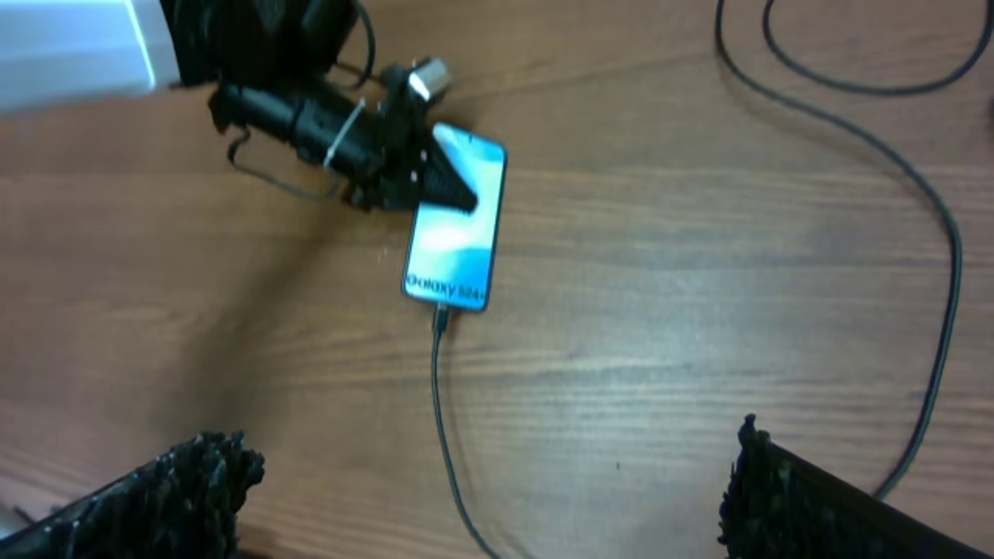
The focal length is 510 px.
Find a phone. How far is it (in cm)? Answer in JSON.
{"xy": [454, 235], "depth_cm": 43.3}
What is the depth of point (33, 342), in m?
0.588
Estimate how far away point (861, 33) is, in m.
0.415
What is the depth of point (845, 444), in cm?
34.0
